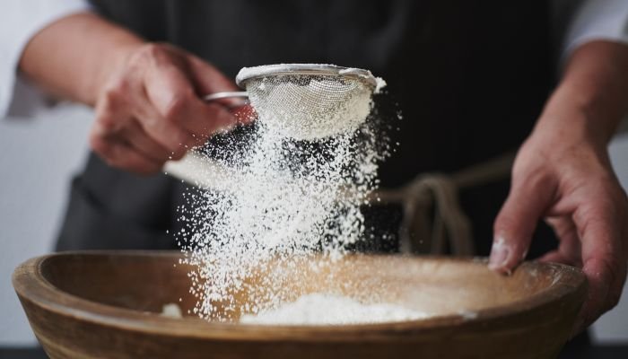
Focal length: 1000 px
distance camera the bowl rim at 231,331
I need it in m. Depth: 0.516 metres.
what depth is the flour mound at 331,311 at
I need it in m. Its depth is about 0.724 metres.
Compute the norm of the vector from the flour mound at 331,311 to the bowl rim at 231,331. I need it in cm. They're about 21.6 centimetres apart.
